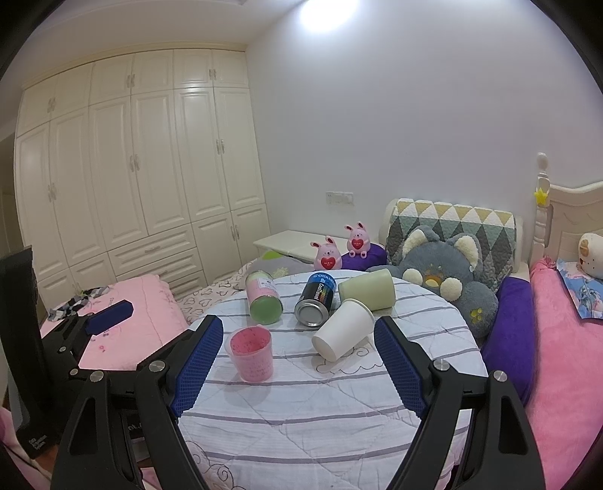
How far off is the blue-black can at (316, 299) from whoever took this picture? 41.5 centimeters.
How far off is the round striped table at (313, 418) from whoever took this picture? 24.3 centimeters.
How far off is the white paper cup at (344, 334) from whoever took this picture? 33.1 centimeters.
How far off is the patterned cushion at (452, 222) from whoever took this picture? 90.7 centimeters.
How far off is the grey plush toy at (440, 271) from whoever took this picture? 81.5 centimeters.
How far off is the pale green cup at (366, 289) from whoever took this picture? 42.5 centimeters.
